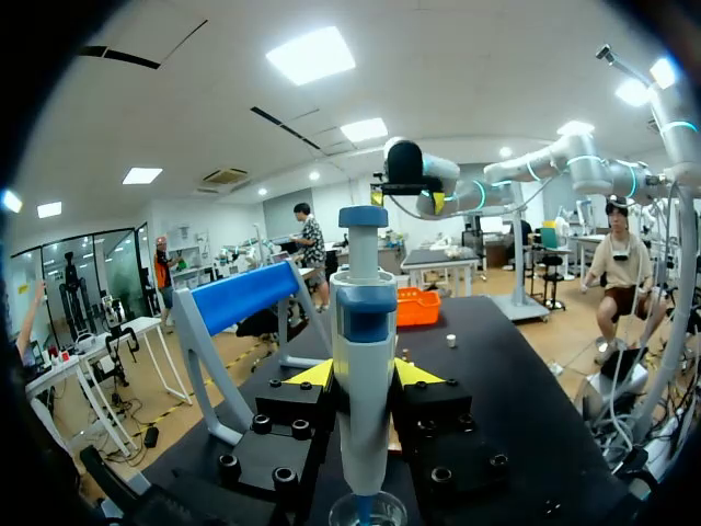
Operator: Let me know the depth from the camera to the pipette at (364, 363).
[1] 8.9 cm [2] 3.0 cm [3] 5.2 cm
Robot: 1
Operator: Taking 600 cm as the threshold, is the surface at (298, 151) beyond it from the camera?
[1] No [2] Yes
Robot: 1
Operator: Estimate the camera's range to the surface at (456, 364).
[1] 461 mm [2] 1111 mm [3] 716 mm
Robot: 1
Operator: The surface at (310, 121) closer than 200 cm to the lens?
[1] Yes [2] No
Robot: 2
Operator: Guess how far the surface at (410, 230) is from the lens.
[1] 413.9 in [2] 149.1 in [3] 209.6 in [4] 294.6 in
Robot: 3
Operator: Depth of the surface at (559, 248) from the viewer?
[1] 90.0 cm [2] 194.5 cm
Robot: 2
